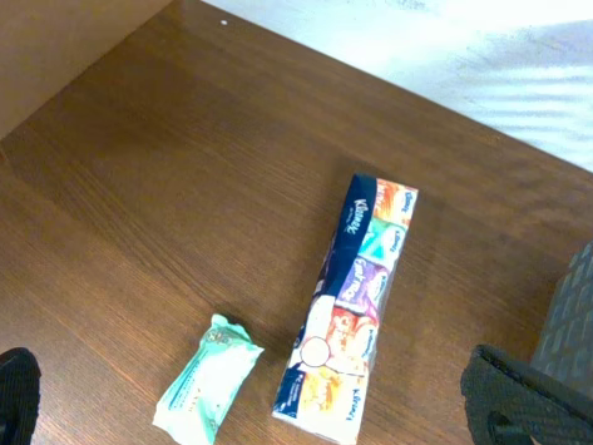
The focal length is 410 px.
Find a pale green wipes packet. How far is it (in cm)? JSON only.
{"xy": [194, 403], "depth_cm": 37.1}
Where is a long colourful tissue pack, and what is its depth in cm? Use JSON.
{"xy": [331, 364], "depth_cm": 35.9}
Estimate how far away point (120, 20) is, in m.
0.640
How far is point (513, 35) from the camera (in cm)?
45.6
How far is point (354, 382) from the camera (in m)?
0.353
